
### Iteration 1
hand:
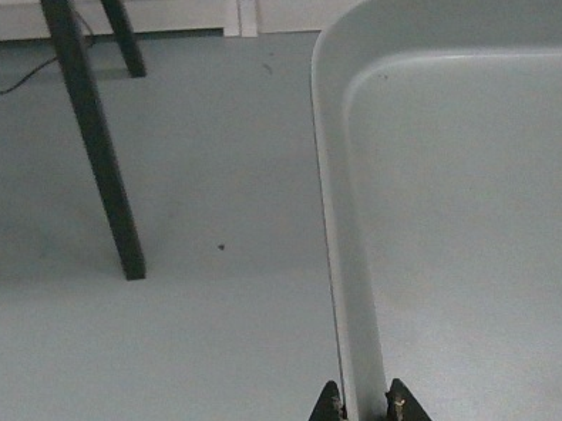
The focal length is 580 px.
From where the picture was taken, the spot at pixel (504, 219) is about 5.0 in away.
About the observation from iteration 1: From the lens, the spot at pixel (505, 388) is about 4.0 in away.

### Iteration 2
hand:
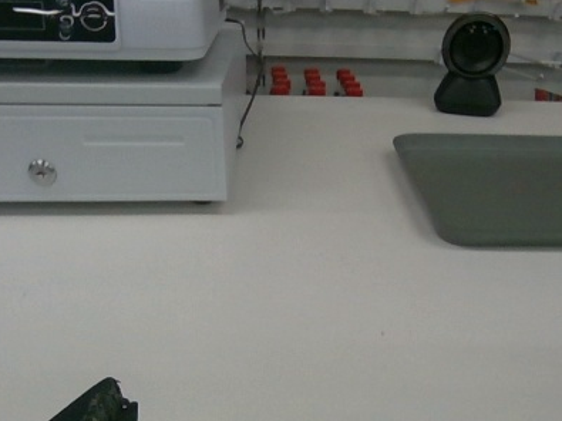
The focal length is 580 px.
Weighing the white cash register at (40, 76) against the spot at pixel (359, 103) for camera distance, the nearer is the white cash register at (40, 76).
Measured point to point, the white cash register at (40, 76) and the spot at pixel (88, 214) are 4.5 in apart.
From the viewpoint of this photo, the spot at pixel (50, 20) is 17.3 in away.
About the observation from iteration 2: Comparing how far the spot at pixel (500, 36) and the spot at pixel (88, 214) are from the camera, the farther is the spot at pixel (500, 36).
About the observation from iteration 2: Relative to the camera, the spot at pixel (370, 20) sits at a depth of 50.6 in.
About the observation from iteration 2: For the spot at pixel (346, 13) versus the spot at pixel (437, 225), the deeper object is the spot at pixel (346, 13).
